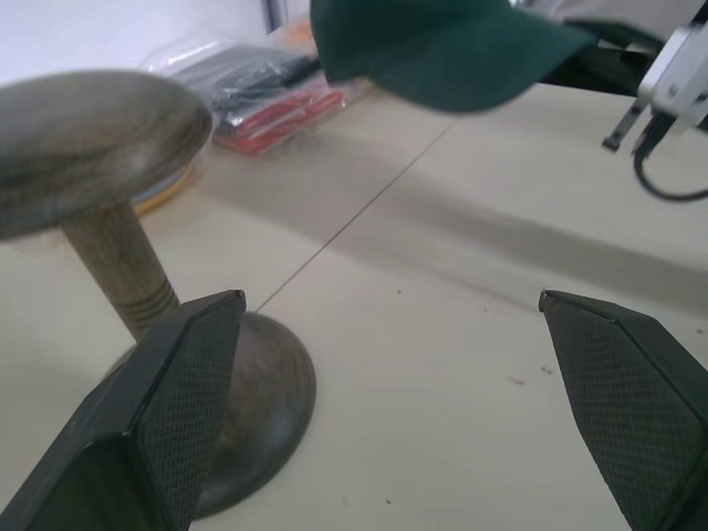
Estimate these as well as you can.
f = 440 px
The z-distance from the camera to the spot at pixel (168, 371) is 6.5 cm.
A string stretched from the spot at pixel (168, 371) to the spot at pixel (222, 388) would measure 2.0 cm.
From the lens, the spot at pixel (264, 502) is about 24.6 cm away.
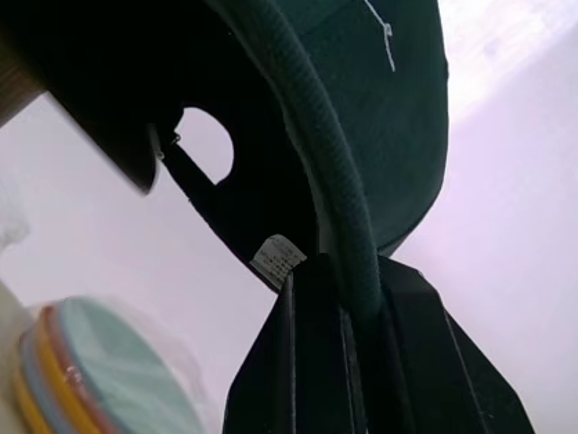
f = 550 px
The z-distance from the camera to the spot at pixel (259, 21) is 7.1 cm.
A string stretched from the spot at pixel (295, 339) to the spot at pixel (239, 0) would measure 4.4 cm.
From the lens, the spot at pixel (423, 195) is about 14.8 cm away.
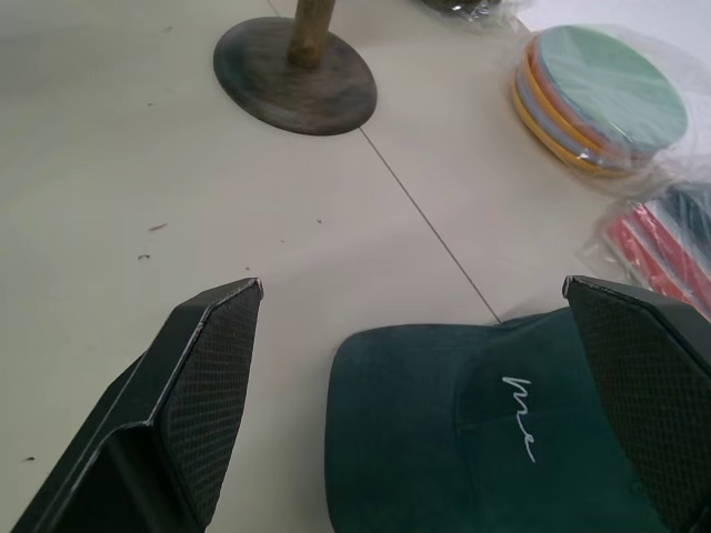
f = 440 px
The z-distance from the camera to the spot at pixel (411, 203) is 38.9 cm.
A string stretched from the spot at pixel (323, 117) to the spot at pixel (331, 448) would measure 27.7 cm.
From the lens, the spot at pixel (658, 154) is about 48.7 cm away.
